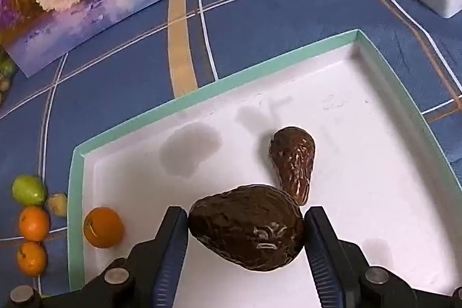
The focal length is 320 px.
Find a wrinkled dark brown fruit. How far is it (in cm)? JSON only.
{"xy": [251, 225], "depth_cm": 10.7}
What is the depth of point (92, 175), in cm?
29.9
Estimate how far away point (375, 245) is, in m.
0.193
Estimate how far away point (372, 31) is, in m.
0.278
